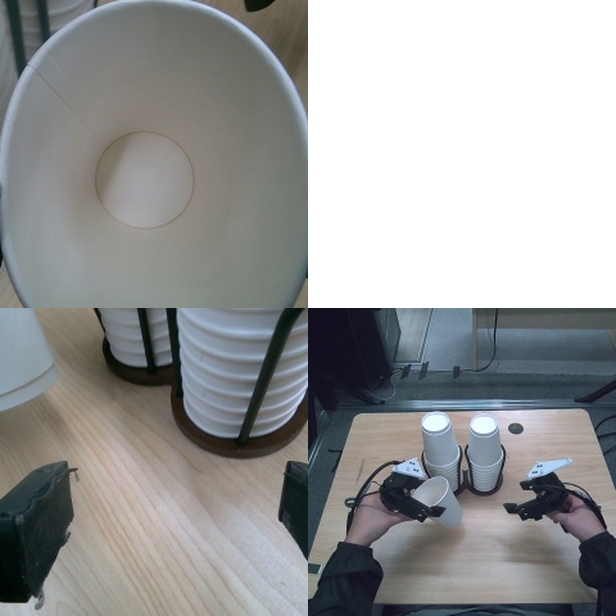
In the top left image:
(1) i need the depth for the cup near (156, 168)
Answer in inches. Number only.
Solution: 5.7
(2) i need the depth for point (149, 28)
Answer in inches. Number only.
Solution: 3.3
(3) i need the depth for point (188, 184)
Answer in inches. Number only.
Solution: 5.5
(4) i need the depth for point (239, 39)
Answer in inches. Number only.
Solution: 3.1
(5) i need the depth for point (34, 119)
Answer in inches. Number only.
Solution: 3.0
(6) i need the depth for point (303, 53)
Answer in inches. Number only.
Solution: 13.9
